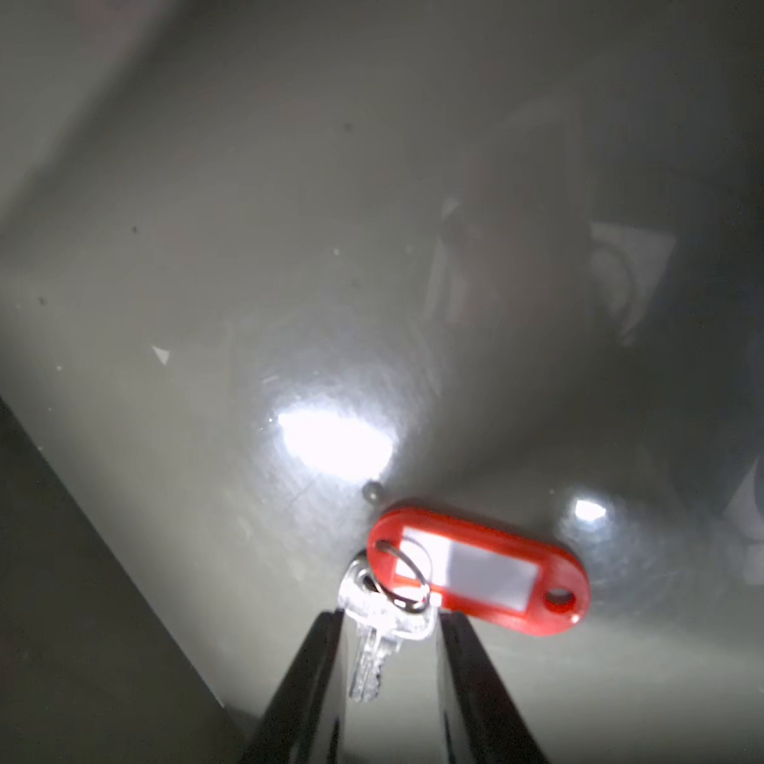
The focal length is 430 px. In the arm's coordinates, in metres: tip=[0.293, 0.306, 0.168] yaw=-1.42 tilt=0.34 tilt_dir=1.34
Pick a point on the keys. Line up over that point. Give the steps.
Keys: at (472, 582)
Spot straight below the gripper: (411, 607)
Gap right in the picture ≈ 0.014 m
Gap up in the picture ≈ 0.009 m
Picture right, in the arm's axes = (cos(yaw), sin(yaw)) = (cos(-1.42), sin(-1.42)) = (0.150, -0.989)
Picture up, in the arm's axes = (-sin(yaw), cos(yaw)) = (0.989, 0.150)
Move = gap right · picture right + gap up · picture up = 0.014 · (0.150, -0.989) + 0.009 · (0.989, 0.150) = (0.011, -0.012) m
Goal = tip + move = (0.293, 0.306) + (0.011, -0.012) = (0.304, 0.294) m
Length of the move = √(0.011² + (-0.012)²) = 0.016 m
Lined up to begin with (within 0.02 m)? 0.016 < 0.02, so yes
